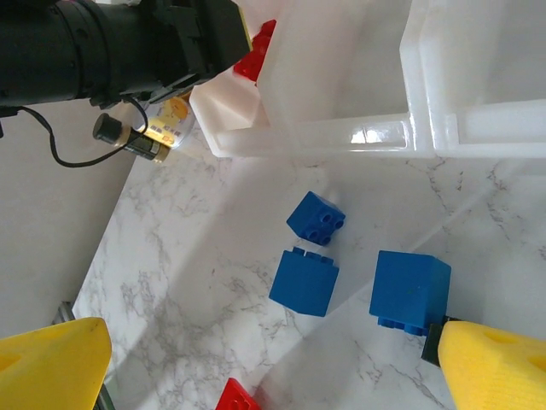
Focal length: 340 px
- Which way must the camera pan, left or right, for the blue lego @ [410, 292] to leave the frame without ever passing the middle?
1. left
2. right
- 1.
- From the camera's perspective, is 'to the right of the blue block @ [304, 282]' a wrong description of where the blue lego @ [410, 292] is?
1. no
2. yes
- 1.
